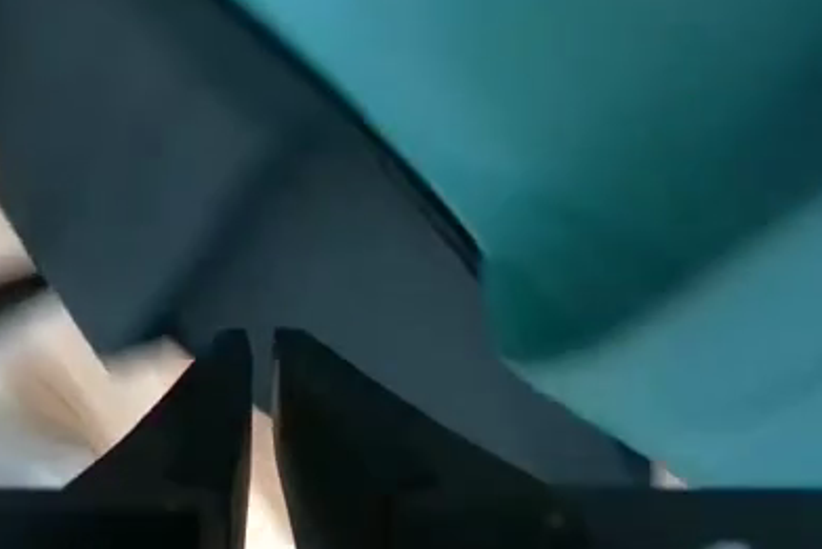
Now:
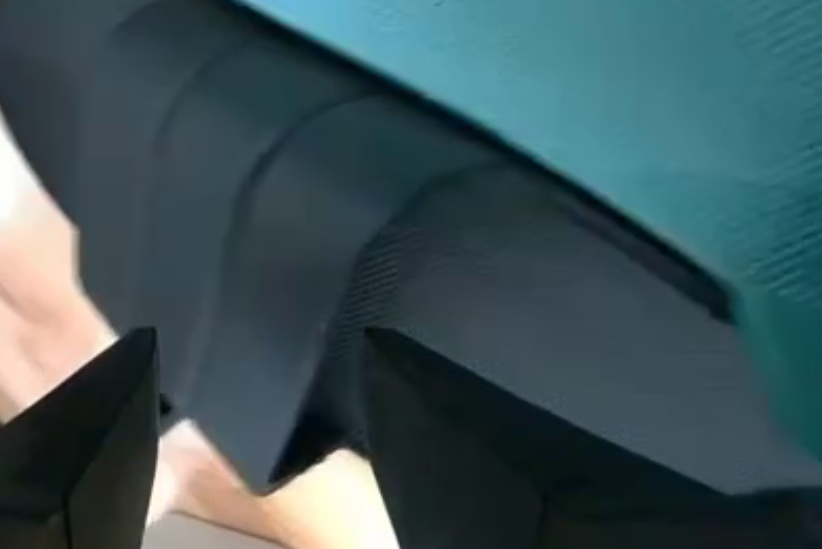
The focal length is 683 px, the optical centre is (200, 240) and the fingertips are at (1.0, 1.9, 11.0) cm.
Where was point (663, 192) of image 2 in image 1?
[469, 185]
